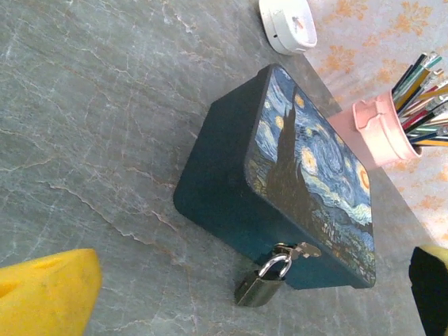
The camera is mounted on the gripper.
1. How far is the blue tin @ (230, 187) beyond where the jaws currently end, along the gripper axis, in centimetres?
9.1 centimetres from the fingertips.
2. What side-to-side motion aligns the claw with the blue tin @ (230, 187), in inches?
Should be 0.6 inches left.
